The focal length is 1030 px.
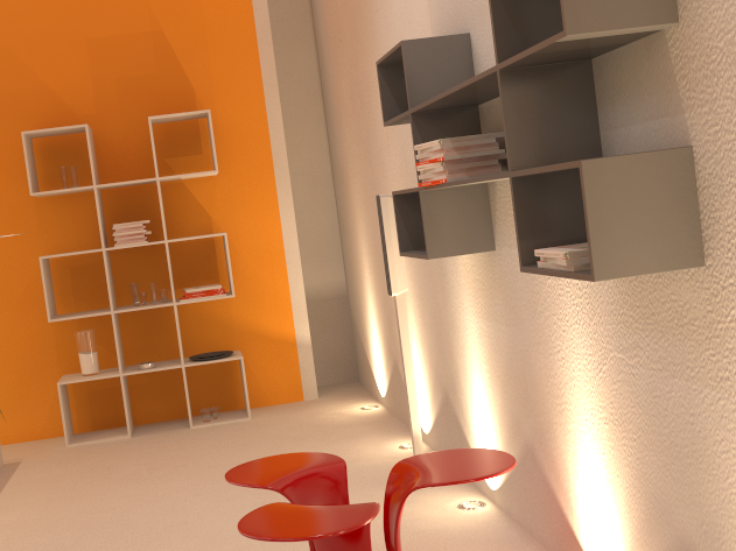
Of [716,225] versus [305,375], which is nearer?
[716,225]

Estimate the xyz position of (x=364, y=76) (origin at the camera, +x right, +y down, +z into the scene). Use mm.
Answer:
(-22, -1107, 5746)

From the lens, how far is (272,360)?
7012 millimetres

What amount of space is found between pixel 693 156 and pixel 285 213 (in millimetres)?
4861

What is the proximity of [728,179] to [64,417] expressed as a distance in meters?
5.12

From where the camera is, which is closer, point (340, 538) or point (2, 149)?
point (340, 538)

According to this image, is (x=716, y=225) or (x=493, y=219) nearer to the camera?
(x=716, y=225)

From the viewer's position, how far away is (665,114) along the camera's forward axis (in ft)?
7.85

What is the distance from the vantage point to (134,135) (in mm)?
6779

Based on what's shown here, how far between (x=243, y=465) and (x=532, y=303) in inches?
44.1

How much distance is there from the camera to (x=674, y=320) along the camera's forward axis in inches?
98.0

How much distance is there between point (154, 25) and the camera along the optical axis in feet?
22.2

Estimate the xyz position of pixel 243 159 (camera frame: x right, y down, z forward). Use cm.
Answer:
(-84, -78, 691)

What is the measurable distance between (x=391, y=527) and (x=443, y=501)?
1.17 meters

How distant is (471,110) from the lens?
3.75 meters

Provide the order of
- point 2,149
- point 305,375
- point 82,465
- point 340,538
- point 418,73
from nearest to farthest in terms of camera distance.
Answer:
1. point 340,538
2. point 418,73
3. point 82,465
4. point 2,149
5. point 305,375

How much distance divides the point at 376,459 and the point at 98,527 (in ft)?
4.67

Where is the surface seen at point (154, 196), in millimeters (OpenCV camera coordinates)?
(-1425, -530, 6821)

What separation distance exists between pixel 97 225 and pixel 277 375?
1.58 m

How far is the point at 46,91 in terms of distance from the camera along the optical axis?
6.66m

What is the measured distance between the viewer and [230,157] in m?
6.90

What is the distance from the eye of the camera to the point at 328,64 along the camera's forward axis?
6.90 metres

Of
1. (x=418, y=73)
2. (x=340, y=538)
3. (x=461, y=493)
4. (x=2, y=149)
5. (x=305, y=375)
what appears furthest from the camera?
(x=305, y=375)
